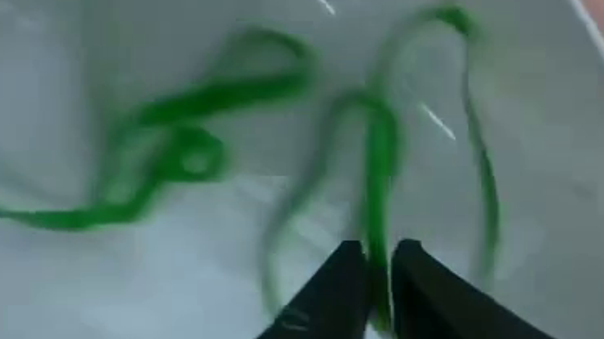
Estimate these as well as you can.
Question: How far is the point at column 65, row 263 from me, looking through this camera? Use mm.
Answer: 130 mm.

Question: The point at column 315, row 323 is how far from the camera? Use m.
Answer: 0.069 m.

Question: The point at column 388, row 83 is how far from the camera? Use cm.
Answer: 13.0 cm.

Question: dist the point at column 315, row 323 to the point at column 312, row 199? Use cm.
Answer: 7.0 cm.

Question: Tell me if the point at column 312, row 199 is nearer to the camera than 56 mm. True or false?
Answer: False.

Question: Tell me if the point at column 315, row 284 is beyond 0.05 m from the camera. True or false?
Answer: True.

